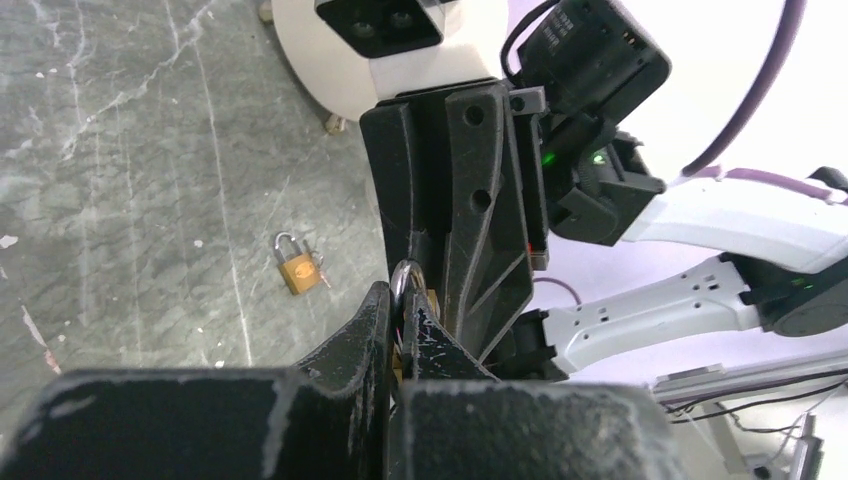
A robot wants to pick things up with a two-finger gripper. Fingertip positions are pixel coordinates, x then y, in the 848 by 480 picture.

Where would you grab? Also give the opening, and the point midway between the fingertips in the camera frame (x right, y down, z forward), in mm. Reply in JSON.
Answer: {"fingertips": [[277, 295], [316, 254]], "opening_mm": 74, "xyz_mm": [-117, 29, 408]}

